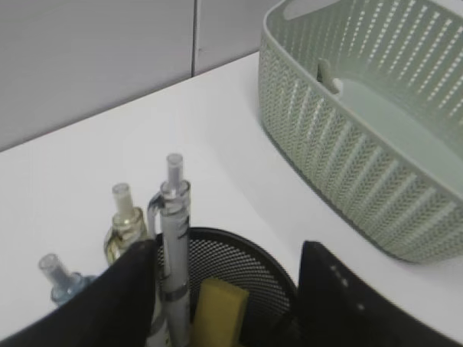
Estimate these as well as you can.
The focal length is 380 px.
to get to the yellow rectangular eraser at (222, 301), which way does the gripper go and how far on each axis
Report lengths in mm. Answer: Left: 1mm, then down: 37mm, then forward: 33mm.
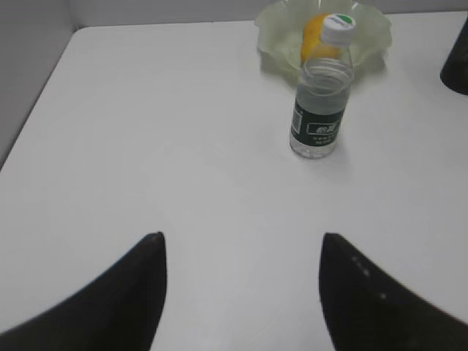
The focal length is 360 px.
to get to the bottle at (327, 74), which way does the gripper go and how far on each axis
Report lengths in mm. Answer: Right: 89mm, then up: 27mm, then forward: 272mm.
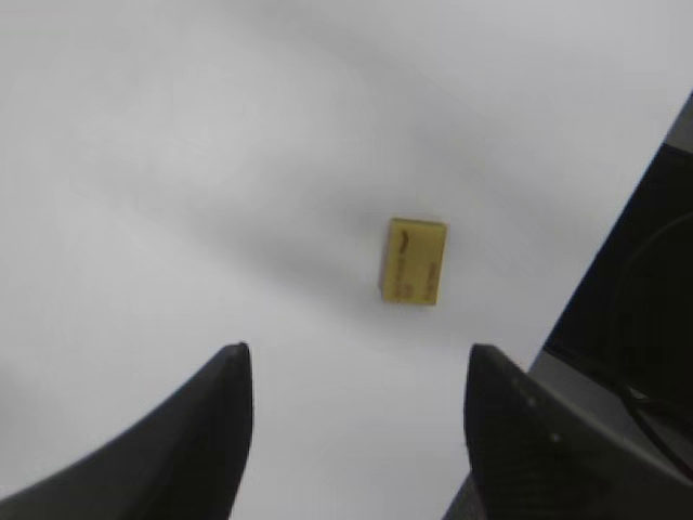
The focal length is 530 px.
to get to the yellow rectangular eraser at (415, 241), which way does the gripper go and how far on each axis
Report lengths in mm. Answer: Right: 22mm, then up: 4mm, then forward: 86mm.
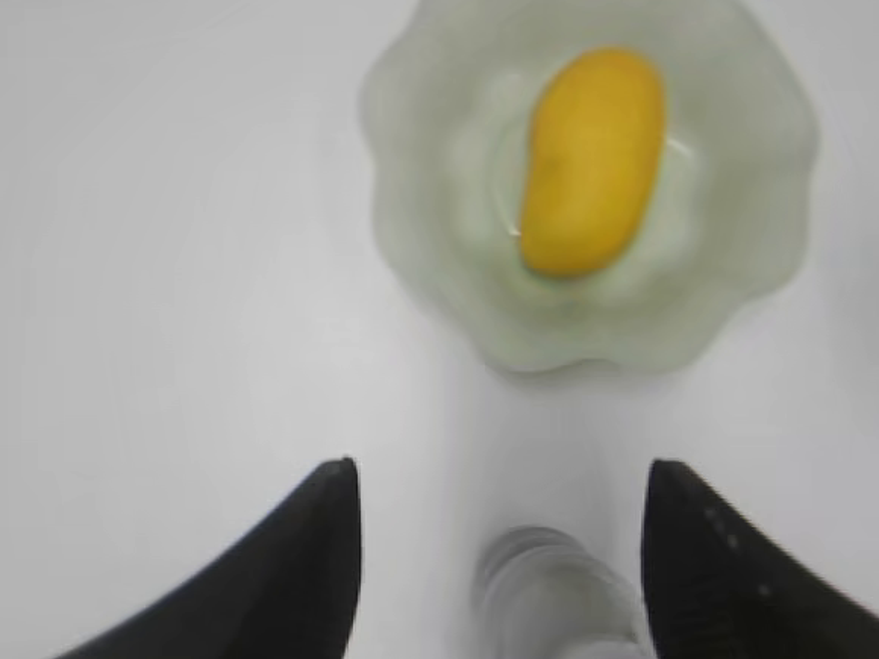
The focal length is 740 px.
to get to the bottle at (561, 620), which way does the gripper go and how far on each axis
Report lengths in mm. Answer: Right: 19mm, then down: 89mm, then forward: 76mm.
